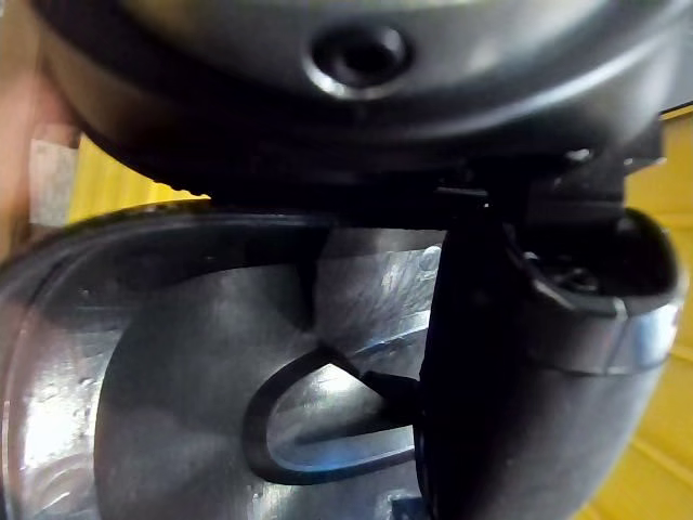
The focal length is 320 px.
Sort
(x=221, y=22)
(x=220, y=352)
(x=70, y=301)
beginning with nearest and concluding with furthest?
(x=221, y=22) < (x=70, y=301) < (x=220, y=352)

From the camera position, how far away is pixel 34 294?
0.072 m

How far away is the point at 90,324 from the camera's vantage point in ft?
0.282

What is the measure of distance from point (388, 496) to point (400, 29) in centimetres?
16.4

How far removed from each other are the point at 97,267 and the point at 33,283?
0.012 metres

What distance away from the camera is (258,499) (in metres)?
0.122

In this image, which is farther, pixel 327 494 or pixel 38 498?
pixel 327 494

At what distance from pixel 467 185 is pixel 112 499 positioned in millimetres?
137

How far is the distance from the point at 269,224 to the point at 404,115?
0.046 meters

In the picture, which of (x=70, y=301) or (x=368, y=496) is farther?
(x=368, y=496)

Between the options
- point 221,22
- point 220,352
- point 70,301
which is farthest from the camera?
point 220,352

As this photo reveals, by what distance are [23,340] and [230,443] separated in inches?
2.74

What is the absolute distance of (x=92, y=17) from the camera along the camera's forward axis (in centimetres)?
4.3

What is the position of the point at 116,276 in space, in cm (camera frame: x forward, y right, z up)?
(8.2, -6.2, 0.0)

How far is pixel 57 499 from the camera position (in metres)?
0.090

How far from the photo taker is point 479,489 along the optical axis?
6.5 centimetres

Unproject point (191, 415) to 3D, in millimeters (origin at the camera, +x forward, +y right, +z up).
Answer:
(113, -59, -48)

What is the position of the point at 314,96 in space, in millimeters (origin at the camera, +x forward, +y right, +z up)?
(49, -7, 27)

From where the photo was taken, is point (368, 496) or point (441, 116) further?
point (368, 496)

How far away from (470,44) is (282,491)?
146 mm

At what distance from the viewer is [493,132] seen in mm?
51

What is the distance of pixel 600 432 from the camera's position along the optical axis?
0.056m

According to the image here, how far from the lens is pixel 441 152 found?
0.183 feet
